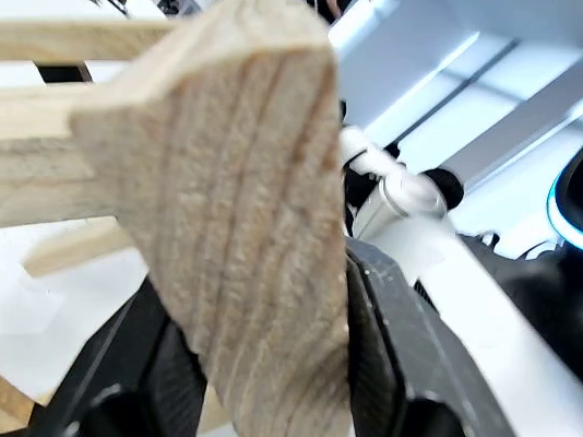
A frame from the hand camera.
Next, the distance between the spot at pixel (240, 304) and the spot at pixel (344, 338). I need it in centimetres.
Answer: 2.1 centimetres
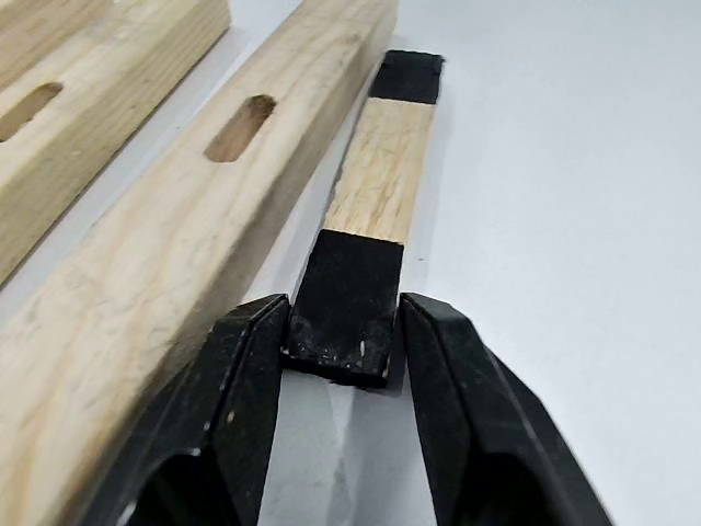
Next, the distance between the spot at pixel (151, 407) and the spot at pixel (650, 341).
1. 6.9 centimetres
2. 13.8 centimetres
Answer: 2. 13.8 centimetres
